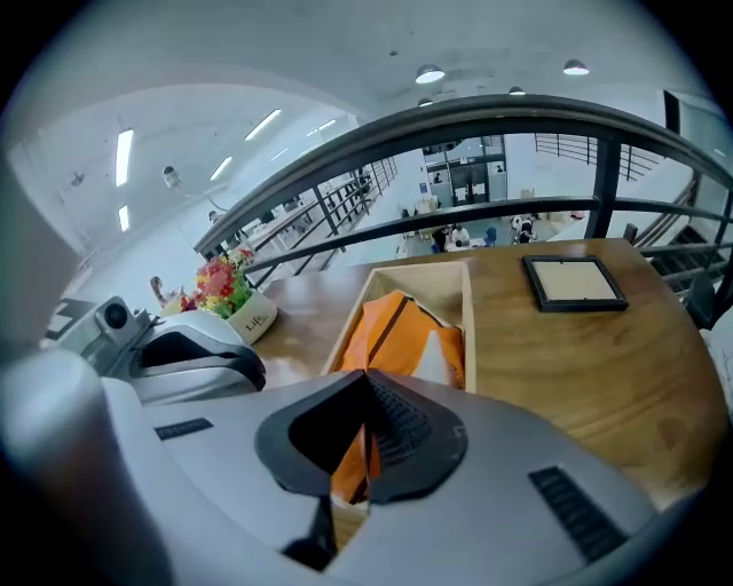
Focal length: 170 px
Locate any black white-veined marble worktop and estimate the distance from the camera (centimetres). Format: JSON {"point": null, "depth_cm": null}
